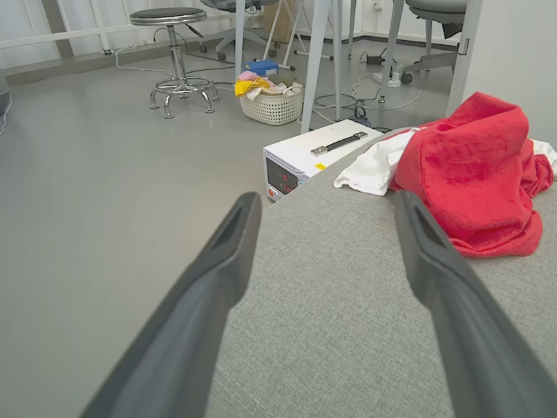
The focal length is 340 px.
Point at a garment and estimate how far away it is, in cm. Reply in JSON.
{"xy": [471, 169], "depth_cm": 28.8}
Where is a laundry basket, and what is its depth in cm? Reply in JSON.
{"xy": [275, 108], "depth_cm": 144.8}
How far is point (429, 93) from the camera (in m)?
1.972
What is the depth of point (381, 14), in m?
3.089
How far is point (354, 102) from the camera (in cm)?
182.4
